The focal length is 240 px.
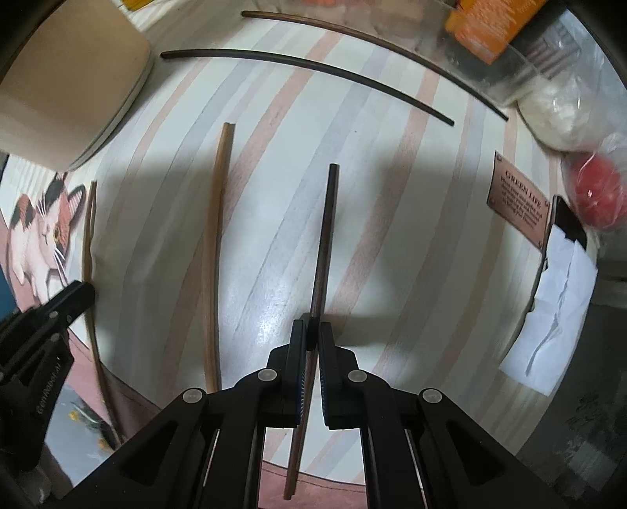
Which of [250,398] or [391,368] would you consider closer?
[250,398]

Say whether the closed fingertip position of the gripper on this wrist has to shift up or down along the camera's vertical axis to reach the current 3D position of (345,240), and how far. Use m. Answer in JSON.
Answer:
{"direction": "up", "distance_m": 0.050}

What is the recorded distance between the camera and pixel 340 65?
127 millimetres

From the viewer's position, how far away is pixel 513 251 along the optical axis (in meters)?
0.135

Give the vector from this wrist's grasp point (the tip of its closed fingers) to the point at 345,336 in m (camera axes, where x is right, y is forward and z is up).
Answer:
(0.017, 0.004, -0.004)

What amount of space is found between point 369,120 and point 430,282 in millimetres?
107

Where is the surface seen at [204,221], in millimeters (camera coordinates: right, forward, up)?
(-62, 127, 25)

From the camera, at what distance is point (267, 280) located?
0.432 feet

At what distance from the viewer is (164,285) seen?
0.126m

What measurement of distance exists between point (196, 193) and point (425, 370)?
180 millimetres

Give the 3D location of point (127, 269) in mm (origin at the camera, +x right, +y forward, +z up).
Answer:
(-121, 124, -2)

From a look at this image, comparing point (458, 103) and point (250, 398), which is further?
point (458, 103)

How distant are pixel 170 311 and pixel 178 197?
2.73 inches

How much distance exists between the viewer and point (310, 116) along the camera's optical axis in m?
0.129

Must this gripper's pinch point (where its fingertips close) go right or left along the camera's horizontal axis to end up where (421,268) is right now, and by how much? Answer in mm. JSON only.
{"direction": "right", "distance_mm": 61}

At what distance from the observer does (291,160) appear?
0.425 feet

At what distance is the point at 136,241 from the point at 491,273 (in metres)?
0.237

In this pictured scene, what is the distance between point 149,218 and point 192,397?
0.115 metres

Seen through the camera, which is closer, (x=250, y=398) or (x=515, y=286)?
(x=250, y=398)

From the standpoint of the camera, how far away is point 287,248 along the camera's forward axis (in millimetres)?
132

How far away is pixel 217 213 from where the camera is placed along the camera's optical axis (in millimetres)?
128

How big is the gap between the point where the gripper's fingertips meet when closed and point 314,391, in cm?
4.0

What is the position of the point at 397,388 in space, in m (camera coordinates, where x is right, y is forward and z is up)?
(0.054, 0.136, -0.079)

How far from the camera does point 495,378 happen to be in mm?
136

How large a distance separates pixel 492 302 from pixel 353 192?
12.3 centimetres
